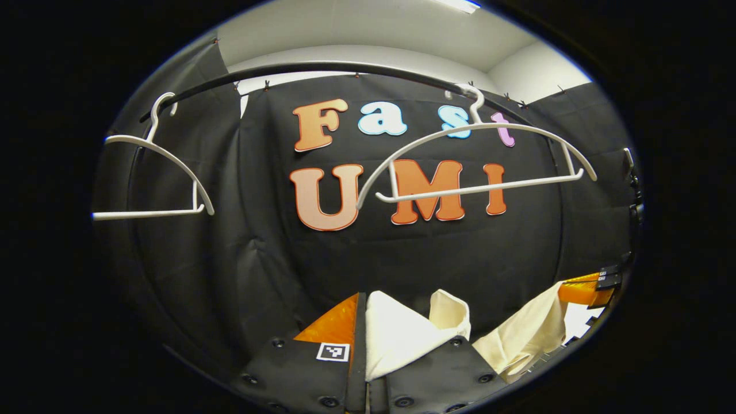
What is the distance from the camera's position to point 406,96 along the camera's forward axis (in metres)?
0.758

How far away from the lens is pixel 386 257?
0.758 meters

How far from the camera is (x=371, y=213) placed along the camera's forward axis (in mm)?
747

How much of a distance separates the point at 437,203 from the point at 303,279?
2.409ft

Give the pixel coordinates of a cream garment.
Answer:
(402, 333)

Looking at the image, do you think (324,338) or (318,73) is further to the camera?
(318,73)

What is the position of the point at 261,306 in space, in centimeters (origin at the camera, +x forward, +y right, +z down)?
(60.0, -46.5, 48.1)

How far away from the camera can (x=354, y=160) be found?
754mm

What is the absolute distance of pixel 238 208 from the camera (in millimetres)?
656

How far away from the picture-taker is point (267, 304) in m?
0.633

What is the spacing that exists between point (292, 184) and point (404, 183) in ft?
1.594

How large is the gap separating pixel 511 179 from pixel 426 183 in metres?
0.481

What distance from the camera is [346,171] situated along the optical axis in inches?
29.30

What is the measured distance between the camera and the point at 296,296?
78.0cm

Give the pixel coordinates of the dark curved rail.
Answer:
(345,67)

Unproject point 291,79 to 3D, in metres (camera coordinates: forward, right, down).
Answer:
(0.762, -0.459, -0.898)

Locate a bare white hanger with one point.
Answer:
[477,167]

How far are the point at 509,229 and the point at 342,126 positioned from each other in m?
0.985

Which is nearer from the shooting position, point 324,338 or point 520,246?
point 324,338
